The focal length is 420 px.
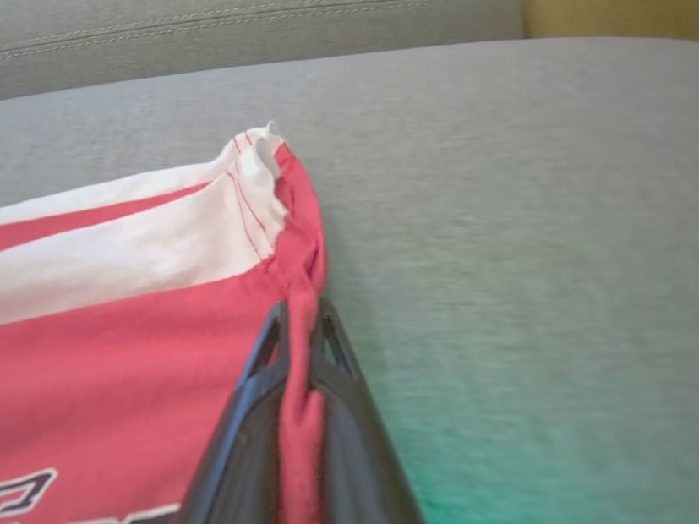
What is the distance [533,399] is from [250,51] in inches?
12.38

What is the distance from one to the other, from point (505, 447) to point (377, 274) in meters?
0.06

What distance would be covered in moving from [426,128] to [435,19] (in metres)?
0.21

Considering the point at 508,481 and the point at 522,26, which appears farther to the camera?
the point at 522,26

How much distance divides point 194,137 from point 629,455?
6.93 inches

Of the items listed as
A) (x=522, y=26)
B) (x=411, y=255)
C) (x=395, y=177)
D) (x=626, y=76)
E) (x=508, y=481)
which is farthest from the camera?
(x=522, y=26)

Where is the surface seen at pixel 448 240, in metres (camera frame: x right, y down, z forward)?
(0.031, -0.007, 0.139)

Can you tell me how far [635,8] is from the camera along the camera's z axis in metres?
0.32

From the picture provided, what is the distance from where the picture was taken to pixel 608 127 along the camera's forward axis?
177 millimetres

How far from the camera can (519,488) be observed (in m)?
0.10

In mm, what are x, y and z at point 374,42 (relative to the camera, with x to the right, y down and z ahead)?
(19, -170, 333)

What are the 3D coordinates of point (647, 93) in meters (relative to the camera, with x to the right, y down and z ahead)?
(0.126, -0.071, 0.192)

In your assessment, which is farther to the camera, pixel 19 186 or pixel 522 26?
pixel 522 26

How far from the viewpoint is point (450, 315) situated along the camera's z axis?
0.403ft

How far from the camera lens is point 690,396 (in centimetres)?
11.3

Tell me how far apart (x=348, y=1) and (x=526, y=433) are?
32.3cm

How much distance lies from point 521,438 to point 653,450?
1.25 inches

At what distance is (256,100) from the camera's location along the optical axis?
18.7 centimetres

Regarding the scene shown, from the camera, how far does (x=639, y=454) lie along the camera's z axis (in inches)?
4.07

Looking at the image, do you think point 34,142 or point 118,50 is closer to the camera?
point 34,142

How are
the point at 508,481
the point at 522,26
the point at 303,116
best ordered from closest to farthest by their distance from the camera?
the point at 508,481, the point at 303,116, the point at 522,26

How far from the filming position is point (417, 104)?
0.18m

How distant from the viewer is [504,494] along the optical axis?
0.10 meters
